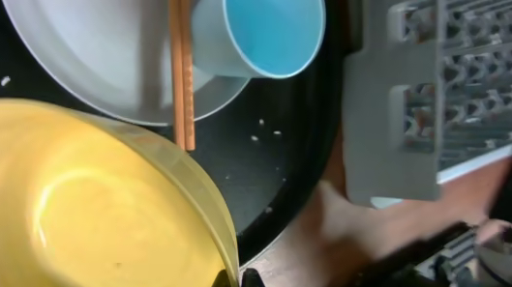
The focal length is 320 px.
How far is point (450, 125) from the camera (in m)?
0.424
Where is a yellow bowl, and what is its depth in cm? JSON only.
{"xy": [84, 238], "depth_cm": 13.8}
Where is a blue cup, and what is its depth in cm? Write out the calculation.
Location: (256, 37)
Edge pixels: (193, 39), (321, 39)
Apparent size = 321 − 193 = 128 px
Actual size ≈ 9.0 cm
Depth = focal length × actual size / apparent size = 320 × 9.0 / 128 = 22.5 cm
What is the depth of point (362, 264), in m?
0.405
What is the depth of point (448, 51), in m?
0.400
